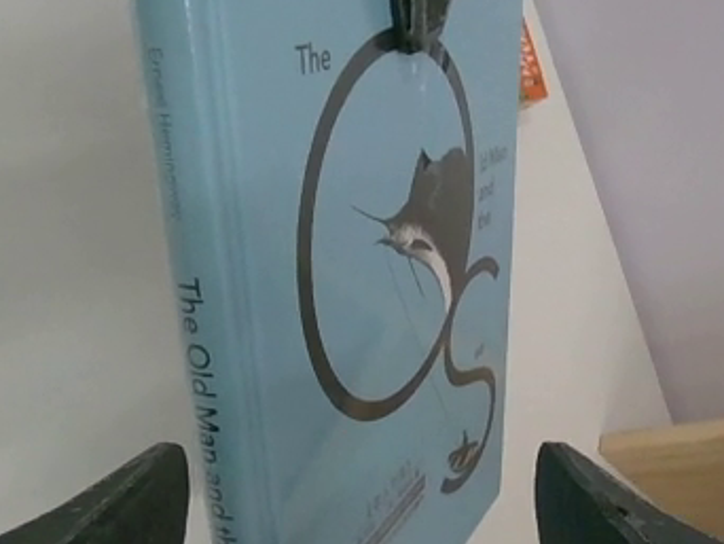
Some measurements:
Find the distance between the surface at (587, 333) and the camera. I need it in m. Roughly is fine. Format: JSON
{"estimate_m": 0.60}
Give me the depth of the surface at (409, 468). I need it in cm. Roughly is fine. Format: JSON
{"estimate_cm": 22}
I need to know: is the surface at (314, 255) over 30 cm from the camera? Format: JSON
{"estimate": false}
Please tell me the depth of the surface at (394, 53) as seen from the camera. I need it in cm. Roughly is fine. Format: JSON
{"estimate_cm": 18}
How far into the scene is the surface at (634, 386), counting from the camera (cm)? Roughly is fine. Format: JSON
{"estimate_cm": 64}
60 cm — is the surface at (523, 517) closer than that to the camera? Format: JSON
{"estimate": true}
